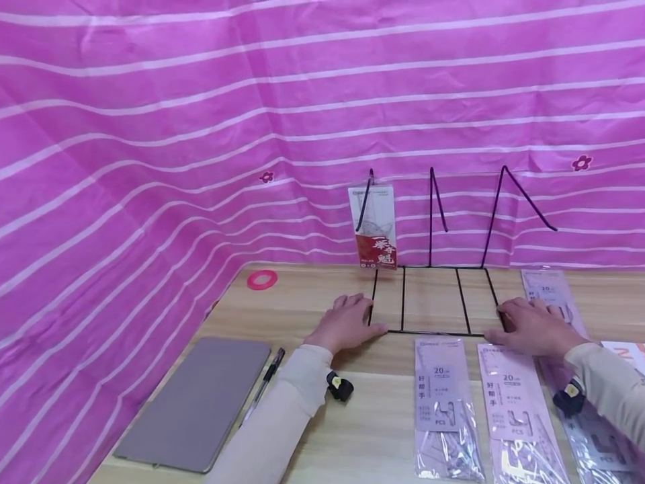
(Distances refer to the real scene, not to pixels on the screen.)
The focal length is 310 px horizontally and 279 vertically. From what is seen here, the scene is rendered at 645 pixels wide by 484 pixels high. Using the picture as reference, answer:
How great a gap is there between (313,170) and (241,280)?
353 millimetres

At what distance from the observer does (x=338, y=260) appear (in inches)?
30.00

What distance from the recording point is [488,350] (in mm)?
506

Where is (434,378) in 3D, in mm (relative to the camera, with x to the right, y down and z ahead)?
(177, 241, 477)

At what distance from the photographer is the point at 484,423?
1.351 ft

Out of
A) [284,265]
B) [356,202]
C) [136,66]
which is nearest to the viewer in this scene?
[136,66]

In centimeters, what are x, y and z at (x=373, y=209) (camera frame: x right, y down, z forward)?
(9.6, -6.8, 58.4)

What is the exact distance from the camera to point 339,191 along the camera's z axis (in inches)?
23.65

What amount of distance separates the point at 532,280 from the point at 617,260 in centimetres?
17.9

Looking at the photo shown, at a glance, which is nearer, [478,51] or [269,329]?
[478,51]

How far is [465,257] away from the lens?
26.77 inches

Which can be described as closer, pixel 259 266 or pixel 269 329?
pixel 269 329

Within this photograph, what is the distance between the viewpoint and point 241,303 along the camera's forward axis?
697 millimetres

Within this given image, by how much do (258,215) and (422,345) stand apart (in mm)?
441

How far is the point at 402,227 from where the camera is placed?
26.41 inches

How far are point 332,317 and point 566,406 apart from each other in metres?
0.367

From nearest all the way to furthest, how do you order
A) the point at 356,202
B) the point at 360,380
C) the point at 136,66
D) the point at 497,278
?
the point at 136,66
the point at 360,380
the point at 356,202
the point at 497,278

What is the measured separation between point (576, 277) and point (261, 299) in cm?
68.1

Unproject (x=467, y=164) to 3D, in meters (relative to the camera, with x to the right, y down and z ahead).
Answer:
(0.269, -0.160, 0.550)

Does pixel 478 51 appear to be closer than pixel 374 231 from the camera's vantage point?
Yes

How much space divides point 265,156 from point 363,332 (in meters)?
0.408

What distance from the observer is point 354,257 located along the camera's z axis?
743 millimetres

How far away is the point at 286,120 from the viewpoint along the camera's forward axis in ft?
1.806
